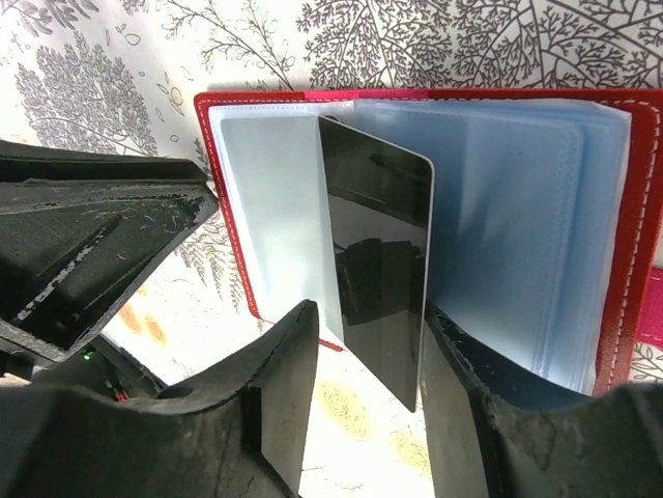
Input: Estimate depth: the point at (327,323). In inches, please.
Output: About 6.8 inches from the camera.
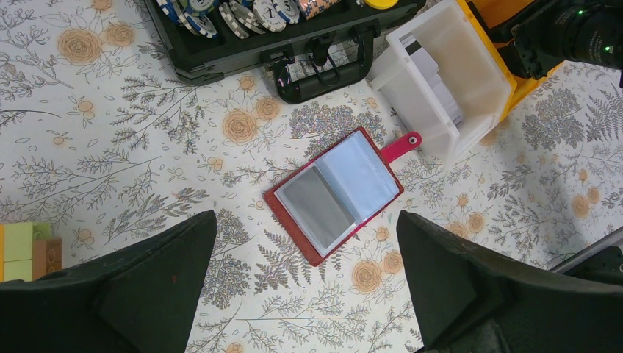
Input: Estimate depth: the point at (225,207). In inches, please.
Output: About 13.8 inches from the camera.
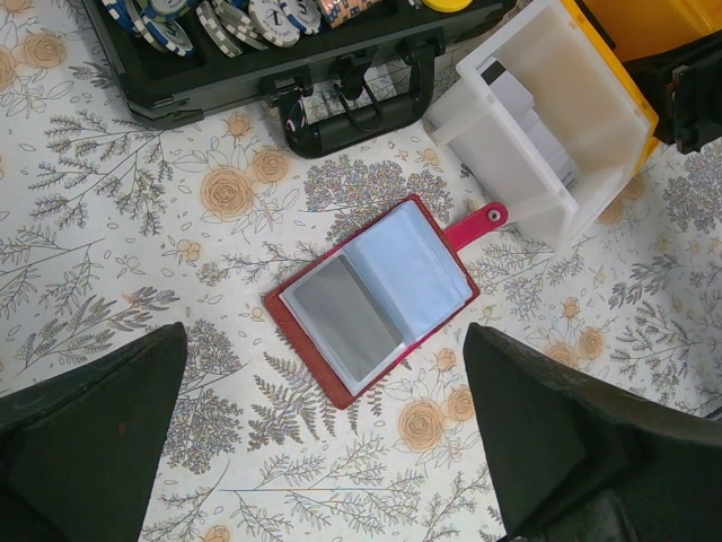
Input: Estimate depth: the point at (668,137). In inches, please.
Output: About 16.8 inches from the camera.
